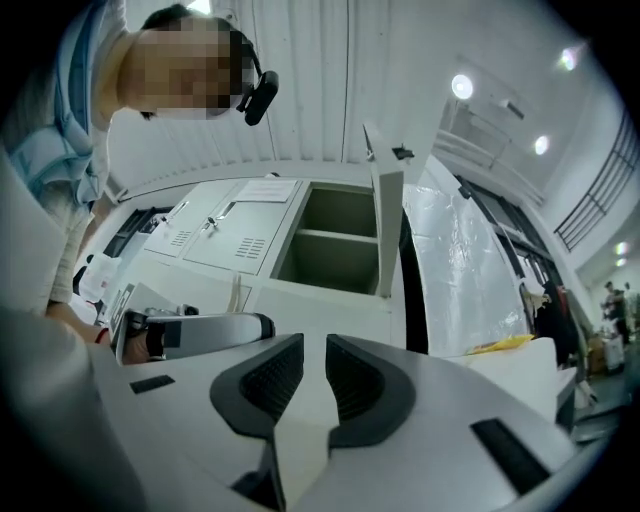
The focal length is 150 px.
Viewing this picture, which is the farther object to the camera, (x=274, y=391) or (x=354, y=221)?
(x=354, y=221)

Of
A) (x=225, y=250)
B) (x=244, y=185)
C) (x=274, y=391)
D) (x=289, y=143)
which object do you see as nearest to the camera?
(x=274, y=391)

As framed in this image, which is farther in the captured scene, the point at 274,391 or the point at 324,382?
the point at 324,382

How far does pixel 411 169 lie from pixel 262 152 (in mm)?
1492

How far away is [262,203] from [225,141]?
1.645m

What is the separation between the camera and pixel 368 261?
0.491m

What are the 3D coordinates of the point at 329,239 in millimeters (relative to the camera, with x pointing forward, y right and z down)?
(454, 36, -63)

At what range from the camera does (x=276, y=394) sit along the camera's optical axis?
0.071 metres

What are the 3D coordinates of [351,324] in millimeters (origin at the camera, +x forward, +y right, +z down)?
(253, 60, 115)

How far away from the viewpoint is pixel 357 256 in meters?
0.483

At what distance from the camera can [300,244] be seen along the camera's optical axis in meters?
0.488

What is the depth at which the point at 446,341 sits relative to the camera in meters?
0.235

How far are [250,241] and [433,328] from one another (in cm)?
47.4

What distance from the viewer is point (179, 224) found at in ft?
1.432

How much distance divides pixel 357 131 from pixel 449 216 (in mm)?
1180

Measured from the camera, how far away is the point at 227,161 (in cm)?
149.3

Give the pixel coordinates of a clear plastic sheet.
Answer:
(460, 270)

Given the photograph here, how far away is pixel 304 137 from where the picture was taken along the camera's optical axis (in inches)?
47.84
